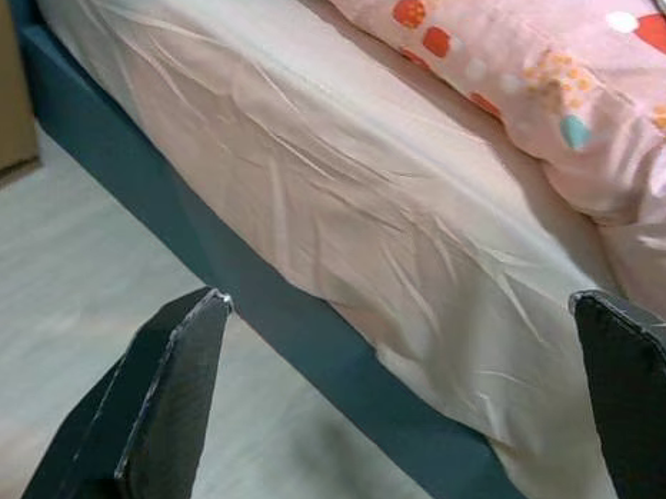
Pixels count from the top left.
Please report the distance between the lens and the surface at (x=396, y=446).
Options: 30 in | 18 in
30 in

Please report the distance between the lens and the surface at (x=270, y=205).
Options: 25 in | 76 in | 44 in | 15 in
25 in

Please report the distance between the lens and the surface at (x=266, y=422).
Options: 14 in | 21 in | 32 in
32 in

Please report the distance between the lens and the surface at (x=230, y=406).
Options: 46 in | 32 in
32 in

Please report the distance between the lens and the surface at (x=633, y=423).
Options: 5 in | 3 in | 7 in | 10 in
3 in

